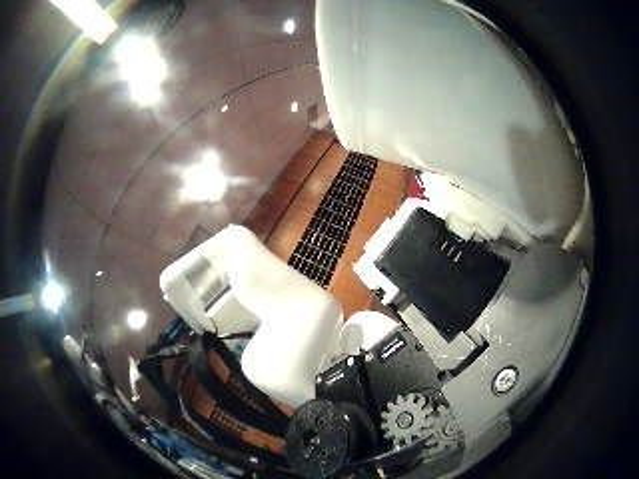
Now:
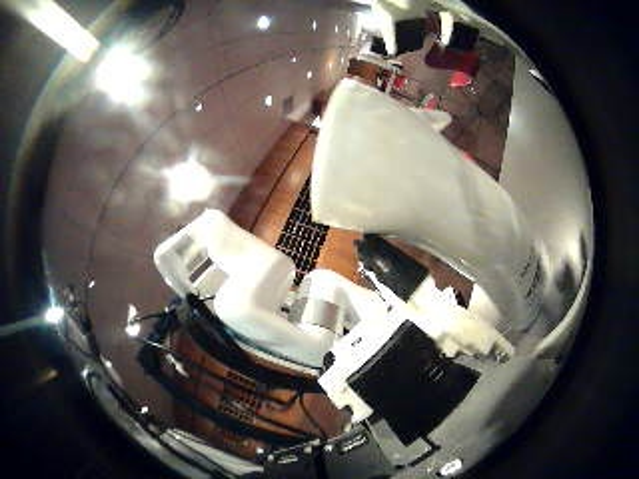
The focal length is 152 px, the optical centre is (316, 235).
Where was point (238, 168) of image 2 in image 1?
[260, 172]
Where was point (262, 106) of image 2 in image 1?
[288, 112]
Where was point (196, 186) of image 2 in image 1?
[218, 187]
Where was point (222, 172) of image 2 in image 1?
[244, 175]
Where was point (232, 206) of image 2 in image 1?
[252, 210]
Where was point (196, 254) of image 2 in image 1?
[214, 282]
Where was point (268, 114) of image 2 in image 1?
[293, 121]
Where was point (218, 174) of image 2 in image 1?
[240, 177]
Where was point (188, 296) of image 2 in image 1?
[204, 335]
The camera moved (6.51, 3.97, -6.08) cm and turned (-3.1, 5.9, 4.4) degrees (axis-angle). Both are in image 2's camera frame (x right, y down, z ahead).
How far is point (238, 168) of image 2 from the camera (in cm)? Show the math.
Same point in image 1: (260, 172)
Lens distortion: too large to triangulate
Estimated depth ≈ 270.9 cm
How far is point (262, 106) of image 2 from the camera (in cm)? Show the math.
Same point in image 1: (288, 112)
Lens distortion: too large to triangulate
Estimated depth ≈ 235.9 cm
